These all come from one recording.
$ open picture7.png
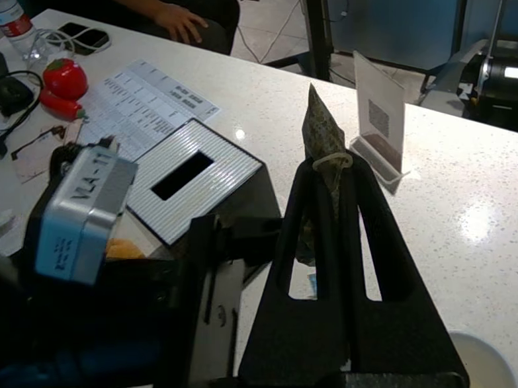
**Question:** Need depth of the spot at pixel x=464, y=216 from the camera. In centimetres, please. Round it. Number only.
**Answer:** 53

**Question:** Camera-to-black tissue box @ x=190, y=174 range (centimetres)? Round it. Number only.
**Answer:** 48

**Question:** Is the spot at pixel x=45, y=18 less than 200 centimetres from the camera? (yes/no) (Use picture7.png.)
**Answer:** yes

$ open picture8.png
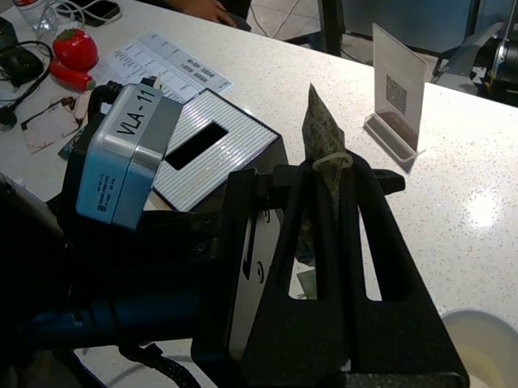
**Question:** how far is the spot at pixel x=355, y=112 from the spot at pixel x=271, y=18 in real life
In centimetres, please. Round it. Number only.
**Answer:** 194

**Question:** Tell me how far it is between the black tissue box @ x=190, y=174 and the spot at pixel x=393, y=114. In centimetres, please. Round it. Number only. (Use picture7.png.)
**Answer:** 26

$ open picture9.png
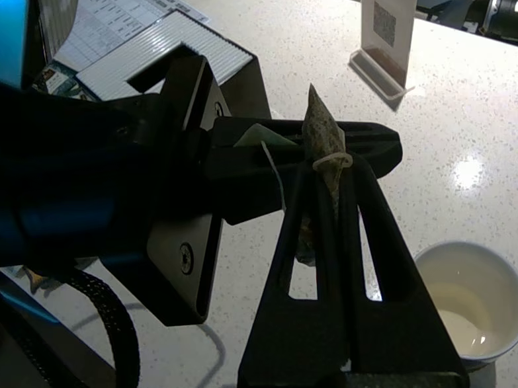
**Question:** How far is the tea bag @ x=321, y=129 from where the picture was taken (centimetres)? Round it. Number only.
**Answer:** 14

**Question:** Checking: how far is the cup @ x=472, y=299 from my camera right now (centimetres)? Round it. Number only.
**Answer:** 31

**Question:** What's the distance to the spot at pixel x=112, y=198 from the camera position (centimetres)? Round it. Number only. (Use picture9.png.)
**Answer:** 15

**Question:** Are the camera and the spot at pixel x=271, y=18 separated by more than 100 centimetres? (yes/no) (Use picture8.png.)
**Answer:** yes

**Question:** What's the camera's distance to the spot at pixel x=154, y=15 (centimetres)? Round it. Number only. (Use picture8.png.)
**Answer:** 98

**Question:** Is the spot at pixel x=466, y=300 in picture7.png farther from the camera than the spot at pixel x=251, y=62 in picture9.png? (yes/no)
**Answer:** yes

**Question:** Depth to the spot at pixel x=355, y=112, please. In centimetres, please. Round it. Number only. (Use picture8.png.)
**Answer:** 65

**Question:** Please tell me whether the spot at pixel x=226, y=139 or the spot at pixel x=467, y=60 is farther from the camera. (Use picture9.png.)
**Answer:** spot at pixel x=467, y=60

